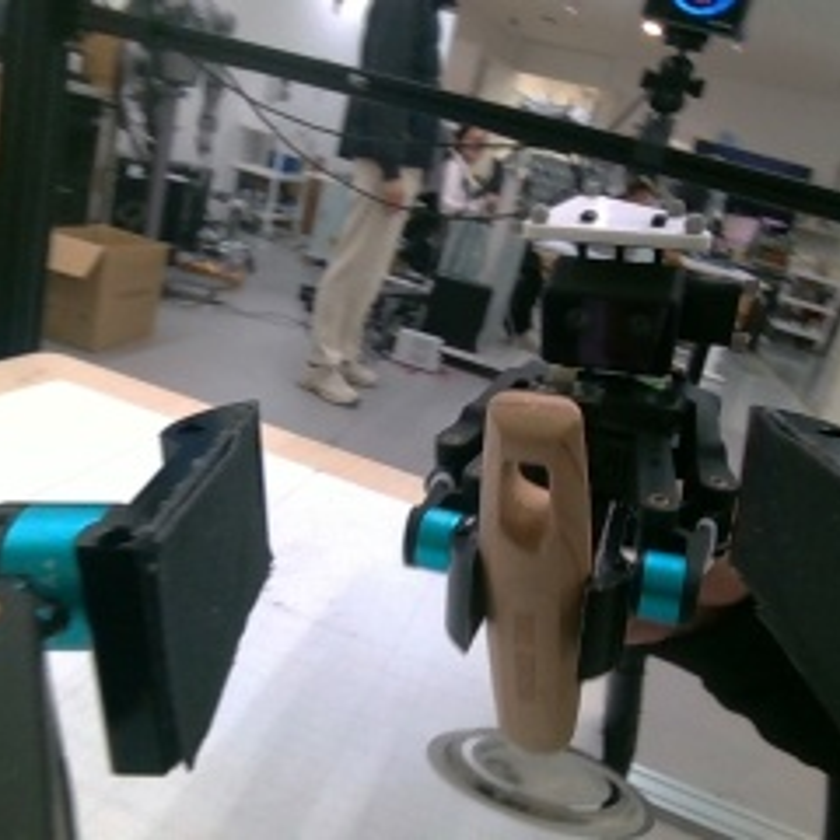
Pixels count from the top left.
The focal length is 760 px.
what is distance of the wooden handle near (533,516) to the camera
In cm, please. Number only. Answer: 13.4
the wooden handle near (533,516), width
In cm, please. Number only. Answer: 1.9
